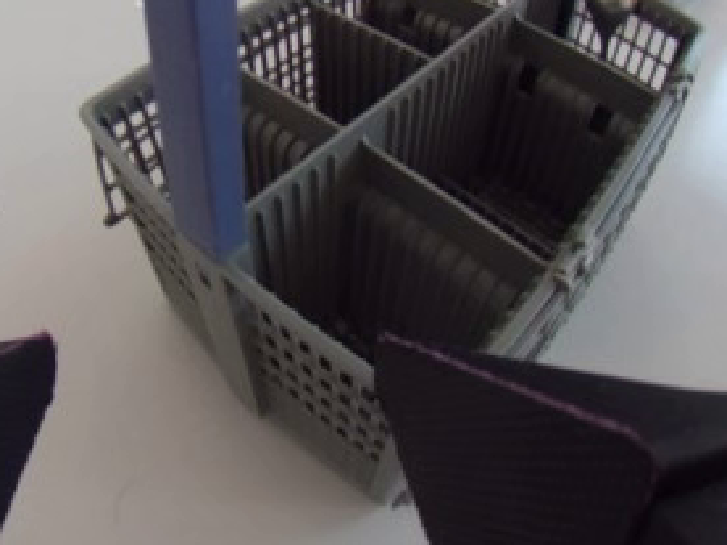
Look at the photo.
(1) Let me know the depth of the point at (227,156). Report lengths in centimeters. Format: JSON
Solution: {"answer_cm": 12.4}
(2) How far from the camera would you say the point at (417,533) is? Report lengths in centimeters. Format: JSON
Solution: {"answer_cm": 22.2}
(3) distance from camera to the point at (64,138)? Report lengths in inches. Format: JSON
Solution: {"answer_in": 13.0}
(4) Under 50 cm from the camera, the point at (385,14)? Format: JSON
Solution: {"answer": true}
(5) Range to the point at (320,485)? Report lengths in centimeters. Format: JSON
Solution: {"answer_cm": 23.0}
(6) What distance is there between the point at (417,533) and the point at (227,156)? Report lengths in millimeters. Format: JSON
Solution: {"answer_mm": 170}
